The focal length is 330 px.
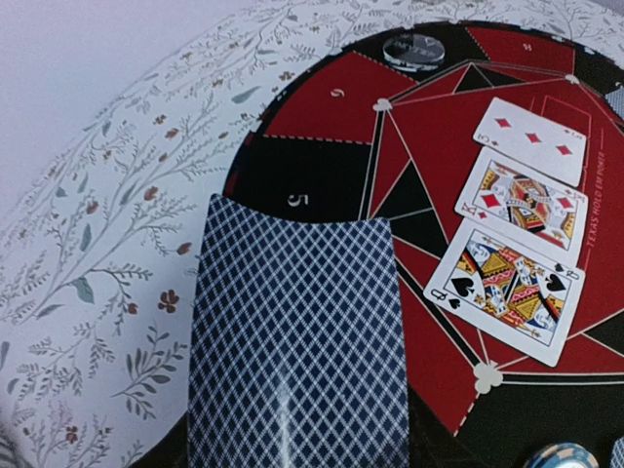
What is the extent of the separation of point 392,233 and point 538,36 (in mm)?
322

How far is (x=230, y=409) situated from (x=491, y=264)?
6.07 inches

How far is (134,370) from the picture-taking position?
0.588 feet

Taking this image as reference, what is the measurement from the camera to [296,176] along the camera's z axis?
0.23 m

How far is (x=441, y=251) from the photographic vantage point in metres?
0.18

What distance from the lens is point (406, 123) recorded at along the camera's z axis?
0.23 metres

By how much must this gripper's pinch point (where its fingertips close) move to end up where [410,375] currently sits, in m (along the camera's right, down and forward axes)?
(0.050, 0.020, 0.054)

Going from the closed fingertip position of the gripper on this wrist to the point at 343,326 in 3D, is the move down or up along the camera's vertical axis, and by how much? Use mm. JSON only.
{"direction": "up", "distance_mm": 26}

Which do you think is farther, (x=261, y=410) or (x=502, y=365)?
(x=502, y=365)

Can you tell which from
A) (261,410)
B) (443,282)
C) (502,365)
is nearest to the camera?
(261,410)

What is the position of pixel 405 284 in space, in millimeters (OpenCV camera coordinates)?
(52, 29, 173)

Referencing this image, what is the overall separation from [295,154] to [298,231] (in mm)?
147

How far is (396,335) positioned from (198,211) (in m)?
0.19

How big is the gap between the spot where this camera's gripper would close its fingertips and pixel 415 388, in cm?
7.6

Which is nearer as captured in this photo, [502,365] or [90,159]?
[502,365]

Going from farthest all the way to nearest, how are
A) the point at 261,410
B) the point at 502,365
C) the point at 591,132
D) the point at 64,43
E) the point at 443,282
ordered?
the point at 64,43
the point at 591,132
the point at 443,282
the point at 502,365
the point at 261,410

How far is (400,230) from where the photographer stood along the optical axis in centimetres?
19.1

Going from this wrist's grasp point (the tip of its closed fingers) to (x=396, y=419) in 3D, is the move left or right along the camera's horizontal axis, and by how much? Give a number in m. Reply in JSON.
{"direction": "right", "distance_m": 0.021}

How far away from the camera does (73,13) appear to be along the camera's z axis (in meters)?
0.27

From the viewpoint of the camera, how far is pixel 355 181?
0.708 feet

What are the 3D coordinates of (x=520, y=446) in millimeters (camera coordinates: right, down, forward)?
(102, 105, 115)

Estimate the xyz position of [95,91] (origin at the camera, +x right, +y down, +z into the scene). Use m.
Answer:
(-0.285, -0.184, 0.354)

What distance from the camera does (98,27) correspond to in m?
0.31

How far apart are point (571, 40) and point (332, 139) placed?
0.34 meters

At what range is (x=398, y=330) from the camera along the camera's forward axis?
0.282ft

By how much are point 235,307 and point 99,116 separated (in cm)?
41.9

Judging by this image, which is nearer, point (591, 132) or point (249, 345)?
point (249, 345)
